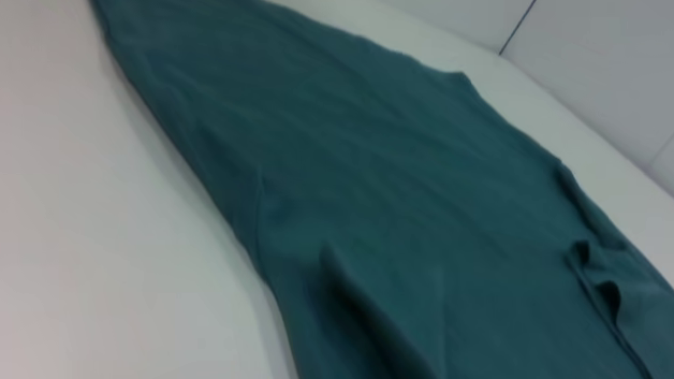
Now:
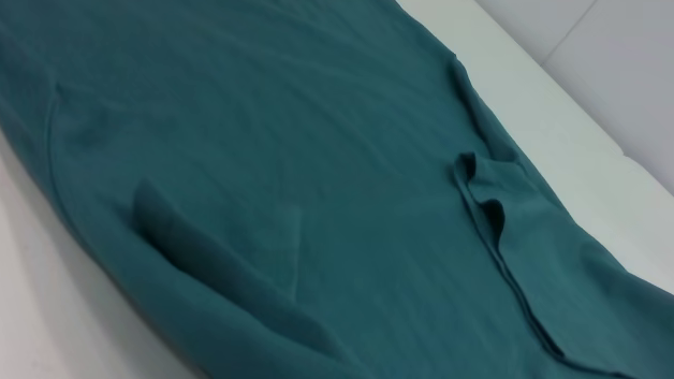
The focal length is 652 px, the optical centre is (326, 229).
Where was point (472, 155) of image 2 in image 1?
[586, 243]
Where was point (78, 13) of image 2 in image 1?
[261, 128]
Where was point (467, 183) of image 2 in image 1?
[582, 267]
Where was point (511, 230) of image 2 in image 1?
[628, 309]
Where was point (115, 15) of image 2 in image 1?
[286, 129]
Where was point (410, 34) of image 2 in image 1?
[516, 143]
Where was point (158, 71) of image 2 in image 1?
[320, 170]
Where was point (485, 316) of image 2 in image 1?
out of view
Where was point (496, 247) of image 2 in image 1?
[614, 323]
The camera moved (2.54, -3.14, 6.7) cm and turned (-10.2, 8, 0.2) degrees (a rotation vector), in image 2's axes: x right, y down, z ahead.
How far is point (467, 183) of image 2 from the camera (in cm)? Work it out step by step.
In image 1: (582, 267)
Lens distortion: small
Corrected for the turn = (582, 267) rotated by (10.2, -8, -0.2) degrees = (483, 150)
Parallax in y = 150 − 183 = -33 px
Pixels from centre = 150 − 229 = -79 px
Depth = (focal length × move down − pixels from centre × move ahead) ÷ parallax = (652 × (-3.14) − (-79) × 6.7) ÷ (-33) = (-2047.28 − (-529.3)) ÷ (-33) = -1517.98 ÷ (-33) = 46.0 cm
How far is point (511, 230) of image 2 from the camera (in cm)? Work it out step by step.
In image 1: (628, 309)
Lens distortion: small
Corrected for the turn = (628, 309) rotated by (10.2, -8, -0.2) degrees = (522, 190)
Parallax in y = 190 − 230 = -40 px
Pixels from centre = 190 − 229 = -39 px
Depth = (focal length × move down − pixels from centre × move ahead) ÷ parallax = (652 × (-3.14) − (-39) × 6.7) ÷ (-40) = (-2047.28 − (-261.3)) ÷ (-40) = -1785.98 ÷ (-40) = 44.6 cm
